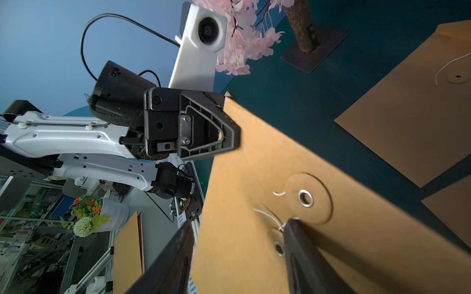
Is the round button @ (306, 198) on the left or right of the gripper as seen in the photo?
Right
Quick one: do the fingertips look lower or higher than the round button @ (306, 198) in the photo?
Lower
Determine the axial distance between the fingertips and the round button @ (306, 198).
About 0.2 inches
